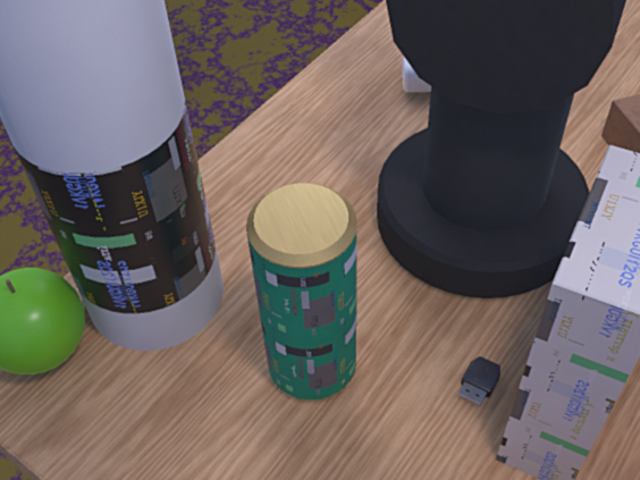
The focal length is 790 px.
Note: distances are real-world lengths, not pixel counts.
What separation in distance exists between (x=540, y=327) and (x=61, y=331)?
10.55 inches

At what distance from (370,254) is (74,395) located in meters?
0.208

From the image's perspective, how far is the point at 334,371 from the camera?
17.35 inches

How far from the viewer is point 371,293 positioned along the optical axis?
512mm

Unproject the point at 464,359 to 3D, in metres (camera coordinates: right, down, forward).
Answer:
(0.087, 0.072, 0.478)

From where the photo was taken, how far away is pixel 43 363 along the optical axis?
17.89 inches

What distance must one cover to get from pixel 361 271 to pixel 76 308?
0.594 ft

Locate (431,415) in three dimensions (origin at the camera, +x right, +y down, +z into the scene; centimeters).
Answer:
(6.4, 10.1, 45.5)

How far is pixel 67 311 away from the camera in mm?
456

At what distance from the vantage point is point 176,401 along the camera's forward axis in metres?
0.466

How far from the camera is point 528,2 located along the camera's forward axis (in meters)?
0.351

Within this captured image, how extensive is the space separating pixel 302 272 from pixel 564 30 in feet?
0.522

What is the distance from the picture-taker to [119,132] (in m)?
0.359

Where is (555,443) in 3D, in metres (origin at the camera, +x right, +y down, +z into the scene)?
(0.117, 0.101, 0.395)

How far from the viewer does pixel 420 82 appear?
622 millimetres

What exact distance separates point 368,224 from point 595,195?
0.226 metres

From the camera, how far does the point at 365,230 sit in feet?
1.792
